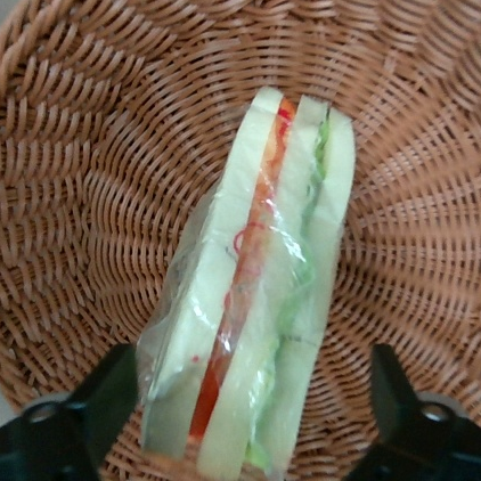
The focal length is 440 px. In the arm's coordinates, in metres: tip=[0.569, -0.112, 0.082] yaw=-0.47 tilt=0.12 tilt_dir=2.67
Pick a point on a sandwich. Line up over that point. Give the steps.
Sandwich: at (259, 311)
Where the gripper would land: (257, 354)
Offset right in the picture ≈ 0.006 m
Offset up in the picture ≈ 0.026 m
Picture right, in the arm's axes = (cos(yaw), sin(yaw)) = (cos(-0.47), sin(-0.47)) = (0.892, -0.453)
Picture up, in the arm's axes = (-sin(yaw), cos(yaw)) = (0.453, 0.892)
Move = offset right × picture right + offset up × picture up = 0.006 × (0.892, -0.453) + 0.026 × (0.453, 0.892) = (0.017, 0.020) m
Goal = tip + move = (0.569, -0.112) + (0.017, 0.020) = (0.586, -0.092) m
Length of the move = √(0.017² + 0.020²) = 0.026 m
Lined up before the move (within 0.02 m)? 0.026 ≥ 0.02, so no
